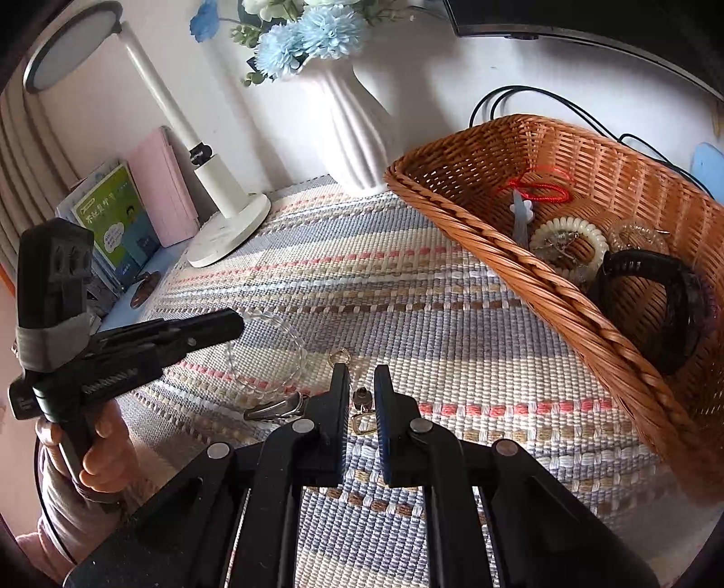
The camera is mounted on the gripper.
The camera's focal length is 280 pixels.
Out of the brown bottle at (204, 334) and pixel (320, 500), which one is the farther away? I'd need a view that shows the brown bottle, and this one doesn't.
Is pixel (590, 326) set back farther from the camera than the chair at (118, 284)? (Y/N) I can't spot any chair.
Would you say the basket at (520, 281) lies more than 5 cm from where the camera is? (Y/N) Y
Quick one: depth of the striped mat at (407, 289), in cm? 19.8 cm
